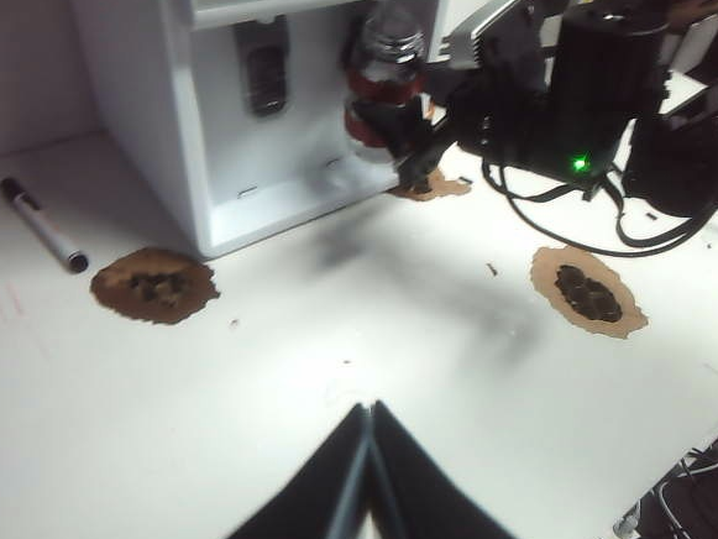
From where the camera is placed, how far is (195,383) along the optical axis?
43.6cm

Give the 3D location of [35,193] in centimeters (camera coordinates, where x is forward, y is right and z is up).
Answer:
(58.6, -33.3, 7.8)

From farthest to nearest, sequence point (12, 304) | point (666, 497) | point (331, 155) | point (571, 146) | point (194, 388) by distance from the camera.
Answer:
point (666, 497) > point (331, 155) > point (12, 304) > point (194, 388) > point (571, 146)

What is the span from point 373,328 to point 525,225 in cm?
21.7

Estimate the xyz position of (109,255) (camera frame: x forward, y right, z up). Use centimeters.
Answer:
(52.9, -23.3, 1.3)

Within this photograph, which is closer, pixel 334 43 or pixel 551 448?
pixel 551 448

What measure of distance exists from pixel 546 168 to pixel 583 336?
180 millimetres

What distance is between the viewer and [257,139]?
52.3cm

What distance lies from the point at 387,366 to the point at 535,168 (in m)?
0.190

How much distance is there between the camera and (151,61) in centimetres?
42.1

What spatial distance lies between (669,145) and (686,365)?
228 mm

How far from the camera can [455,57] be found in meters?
0.370

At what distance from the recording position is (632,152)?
35.3cm

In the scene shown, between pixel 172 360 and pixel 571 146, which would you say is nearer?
pixel 571 146

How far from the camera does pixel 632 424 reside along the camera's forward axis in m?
0.432

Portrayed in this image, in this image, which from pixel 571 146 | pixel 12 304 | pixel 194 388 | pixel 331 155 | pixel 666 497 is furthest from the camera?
pixel 666 497

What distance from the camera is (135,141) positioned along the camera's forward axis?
0.557 m

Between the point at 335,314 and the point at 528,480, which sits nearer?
the point at 528,480

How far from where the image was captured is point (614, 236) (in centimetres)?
58.7

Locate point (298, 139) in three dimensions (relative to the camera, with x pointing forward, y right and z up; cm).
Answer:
(55.3, -5.9, 12.8)

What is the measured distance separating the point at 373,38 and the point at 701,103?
9.30 inches

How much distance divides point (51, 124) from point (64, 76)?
5.9cm

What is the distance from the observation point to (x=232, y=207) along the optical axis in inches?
21.69
